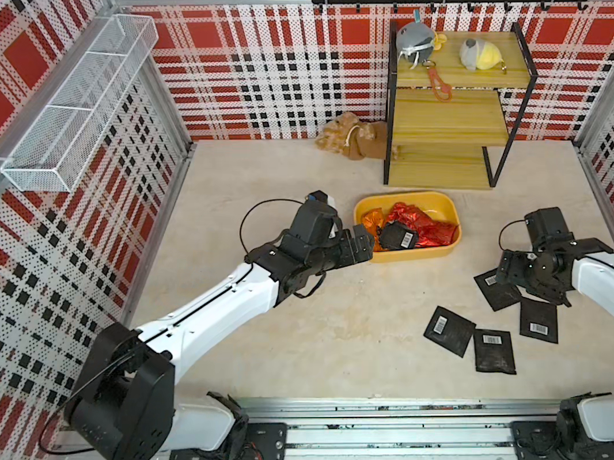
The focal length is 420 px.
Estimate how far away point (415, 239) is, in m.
0.995
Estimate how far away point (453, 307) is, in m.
0.923
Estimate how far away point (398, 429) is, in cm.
78.6
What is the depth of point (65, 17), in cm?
80.0
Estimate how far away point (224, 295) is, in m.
0.527
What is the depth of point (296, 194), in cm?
112.9
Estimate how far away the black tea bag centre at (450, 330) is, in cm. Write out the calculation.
Endpoints: (429, 320), (470, 340)
Real size ≈ 9.2 cm
Size in the image = √((470 - 429)² + (340 - 320)²) = 46 px
Depth = focal length · real size / size in the image = 420 · 9.2 / 46 = 84.0 cm
